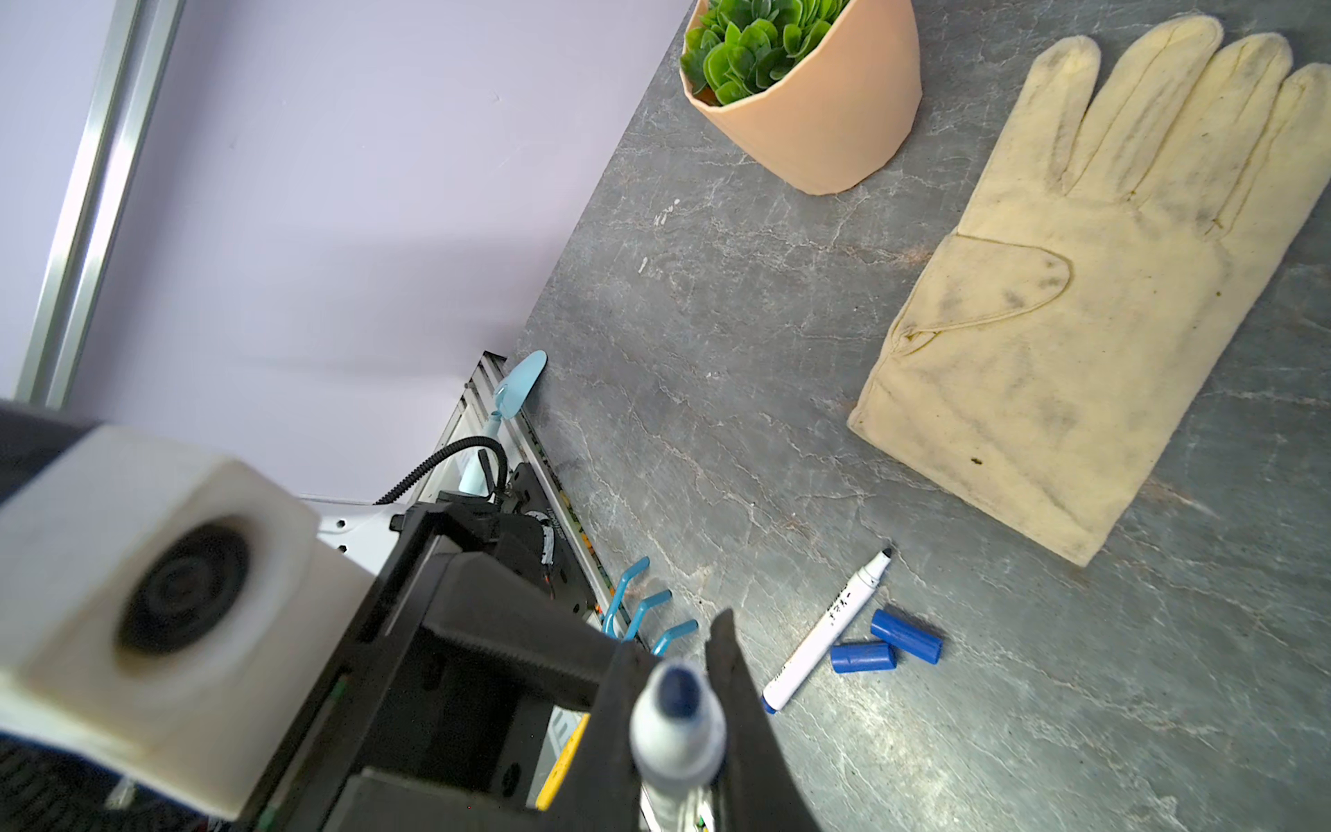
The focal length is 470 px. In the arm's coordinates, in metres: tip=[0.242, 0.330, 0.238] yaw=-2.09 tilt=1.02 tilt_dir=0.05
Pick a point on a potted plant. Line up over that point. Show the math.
Potted plant: pixel (801, 73)
Spot straight below the gripper: (937, 605)
Offset right in the picture ≈ 0.004 m
Offset up in the picture ≈ 0.250 m
Picture right, in the arm's axes = (cos(yaw), sin(yaw)) = (cos(-2.09), sin(-2.09)) = (-0.496, -0.868)
Picture up, in the arm's axes = (-sin(yaw), cos(yaw)) = (0.868, -0.496)
Move = offset right * picture right + offset up * picture up = 0.004 * (-0.496, -0.868) + 0.250 * (0.868, -0.496) = (0.215, -0.127) m
Goal = tip + move = (0.242, 0.330) + (0.215, -0.127) = (0.457, 0.203) m
Distance to move = sqrt(0.215^2 + (-0.127)^2) = 0.250 m
Lined up before moving (within 0.02 m)? 0.250 >= 0.02, so no
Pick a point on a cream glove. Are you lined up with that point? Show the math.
Cream glove: pixel (1097, 275)
Spot straight below the gripper: (937, 605)
Offset right in the picture ≈ 0.101 m
Offset up in the picture ≈ 0.148 m
Picture right, in the arm's axes = (cos(yaw), sin(yaw)) = (cos(-2.09), sin(-2.09)) = (-0.496, -0.868)
Picture up, in the arm's axes = (-sin(yaw), cos(yaw)) = (0.868, -0.496)
Move = offset right * picture right + offset up * picture up = 0.101 * (-0.496, -0.868) + 0.148 * (0.868, -0.496) = (0.078, -0.161) m
Goal = tip + move = (0.242, 0.330) + (0.078, -0.161) = (0.320, 0.169) m
Distance to move = sqrt(0.078^2 + (-0.161)^2) = 0.179 m
Lined up (within 0.02 m)? 0.179 >= 0.02, so no
